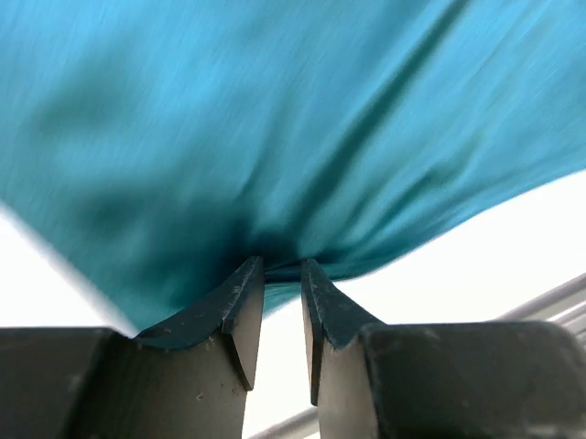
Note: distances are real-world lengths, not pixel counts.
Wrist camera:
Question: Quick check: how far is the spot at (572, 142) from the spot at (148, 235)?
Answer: 0.189 m.

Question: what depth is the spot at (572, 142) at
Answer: 0.163 m.

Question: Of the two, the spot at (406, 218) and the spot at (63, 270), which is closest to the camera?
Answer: The spot at (63, 270).

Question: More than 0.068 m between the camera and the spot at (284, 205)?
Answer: Yes.

